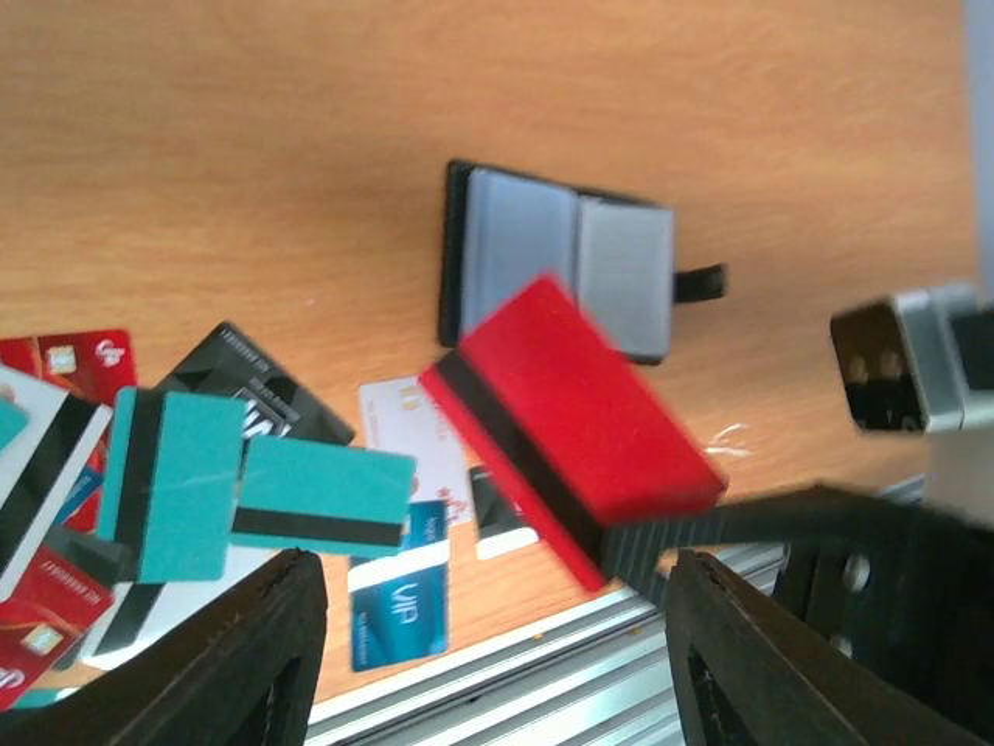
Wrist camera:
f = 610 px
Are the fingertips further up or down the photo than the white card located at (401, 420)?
down
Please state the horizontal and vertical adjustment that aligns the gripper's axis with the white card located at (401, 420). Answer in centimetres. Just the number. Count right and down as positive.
(-5.2, 9.4)
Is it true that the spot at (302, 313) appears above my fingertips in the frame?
yes
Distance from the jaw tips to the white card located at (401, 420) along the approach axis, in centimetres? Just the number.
20.7
